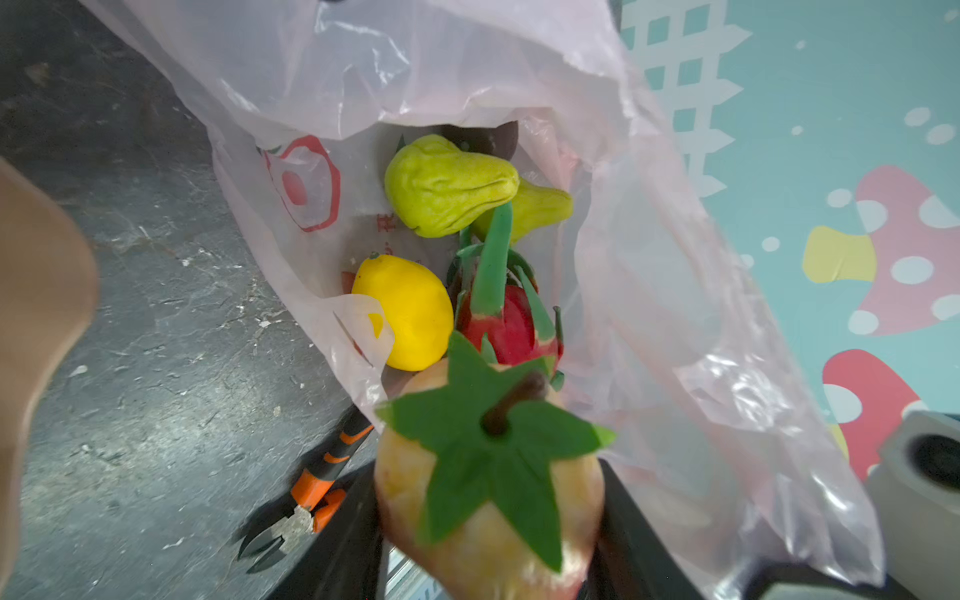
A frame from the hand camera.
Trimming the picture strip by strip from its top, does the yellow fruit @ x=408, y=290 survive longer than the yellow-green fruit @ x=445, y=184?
yes
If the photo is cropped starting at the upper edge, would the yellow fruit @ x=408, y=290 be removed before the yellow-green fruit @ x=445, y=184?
no
